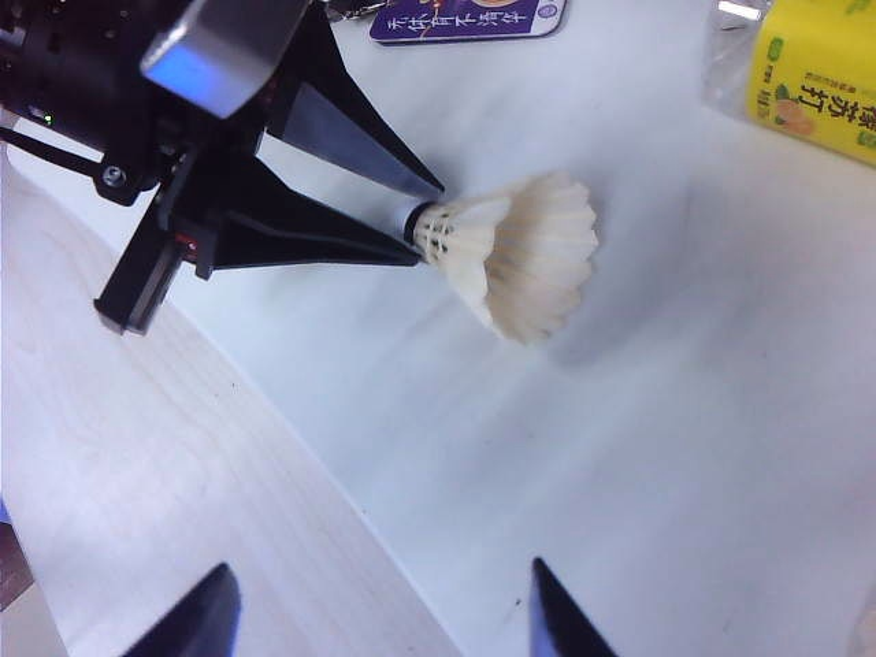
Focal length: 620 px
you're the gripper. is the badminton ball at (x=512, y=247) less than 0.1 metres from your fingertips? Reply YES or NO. NO
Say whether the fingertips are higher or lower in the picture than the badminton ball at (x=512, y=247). lower
